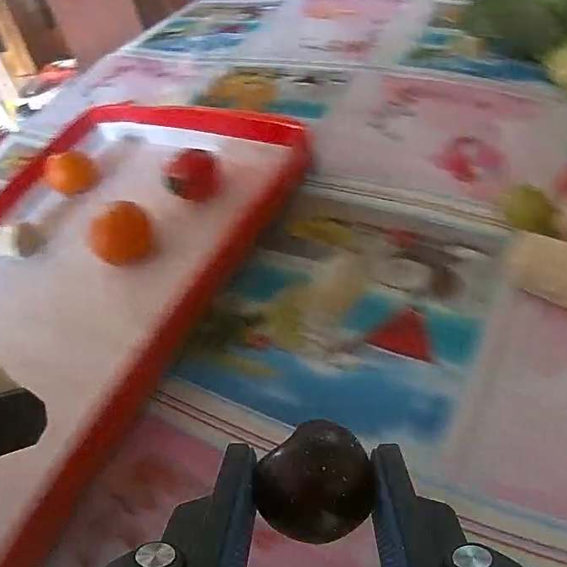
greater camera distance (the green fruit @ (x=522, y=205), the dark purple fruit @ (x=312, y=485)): green fruit
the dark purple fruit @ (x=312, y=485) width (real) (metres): 0.03
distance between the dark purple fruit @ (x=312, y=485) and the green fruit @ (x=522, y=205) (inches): 7
